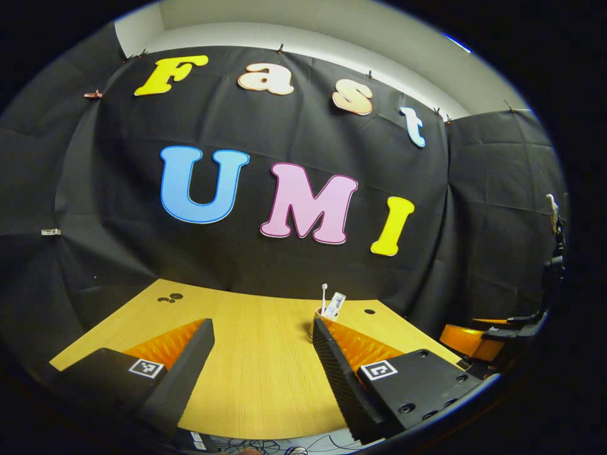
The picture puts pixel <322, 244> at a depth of 32 in.
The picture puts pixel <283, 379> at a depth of 14 in.
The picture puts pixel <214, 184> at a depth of 25 in.
